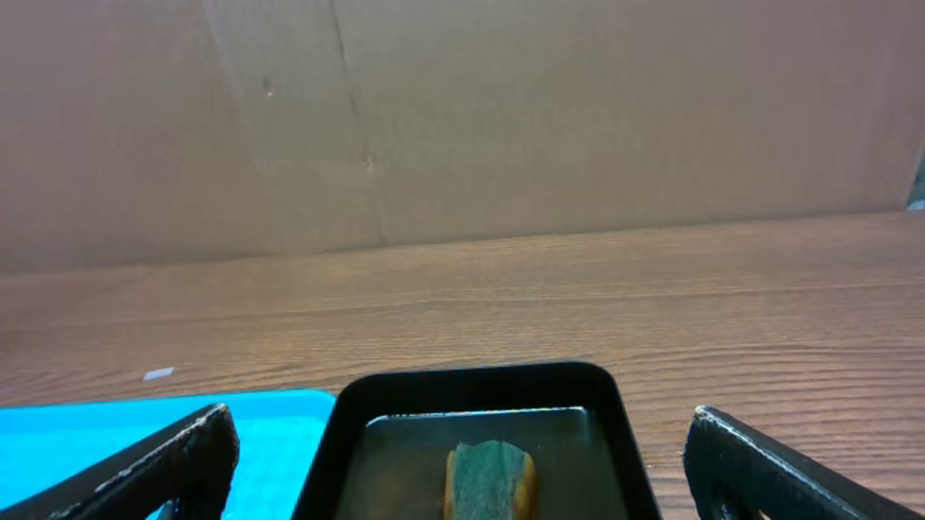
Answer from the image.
Q1. Operator check: the black tray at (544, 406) left or right of TCP?
A1. Right.

Q2. In the approach direction, what's the distance between the fingertips and the black tray in cm?
A2. 19.3 cm.

